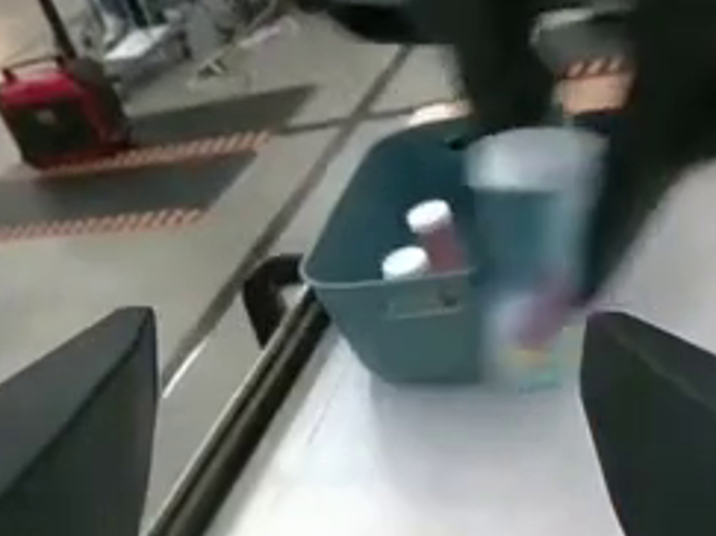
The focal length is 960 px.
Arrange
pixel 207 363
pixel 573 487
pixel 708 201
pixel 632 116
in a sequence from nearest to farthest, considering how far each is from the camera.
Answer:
pixel 632 116 < pixel 573 487 < pixel 708 201 < pixel 207 363

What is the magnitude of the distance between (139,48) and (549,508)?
4.30 m

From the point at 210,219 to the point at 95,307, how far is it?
18.80 inches

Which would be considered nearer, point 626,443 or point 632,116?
point 626,443

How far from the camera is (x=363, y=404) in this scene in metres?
0.57

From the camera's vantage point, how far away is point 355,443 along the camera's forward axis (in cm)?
54.1

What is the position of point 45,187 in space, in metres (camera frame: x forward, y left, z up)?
(3.784, 1.273, 0.330)

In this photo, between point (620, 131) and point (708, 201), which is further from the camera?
point (708, 201)

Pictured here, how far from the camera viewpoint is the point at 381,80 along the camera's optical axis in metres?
3.57

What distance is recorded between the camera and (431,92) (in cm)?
333.1

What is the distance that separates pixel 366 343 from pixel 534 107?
313 millimetres

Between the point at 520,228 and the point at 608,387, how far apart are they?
5.36 inches

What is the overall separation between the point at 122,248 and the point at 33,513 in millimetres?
3095

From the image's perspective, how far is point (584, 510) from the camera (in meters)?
0.45

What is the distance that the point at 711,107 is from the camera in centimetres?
22.8

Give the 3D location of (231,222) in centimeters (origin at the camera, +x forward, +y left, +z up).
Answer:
(296.8, 40.1, 14.6)

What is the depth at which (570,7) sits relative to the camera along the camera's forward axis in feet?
0.81

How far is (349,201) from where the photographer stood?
0.63m

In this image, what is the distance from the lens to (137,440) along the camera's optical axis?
0.307 ft

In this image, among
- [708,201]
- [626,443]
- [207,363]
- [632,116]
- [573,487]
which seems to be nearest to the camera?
[626,443]

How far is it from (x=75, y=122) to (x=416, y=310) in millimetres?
3526

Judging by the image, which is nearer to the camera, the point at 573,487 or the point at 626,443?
the point at 626,443

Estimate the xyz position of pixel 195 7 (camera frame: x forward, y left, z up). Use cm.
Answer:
(476.2, 83.6, 134.0)
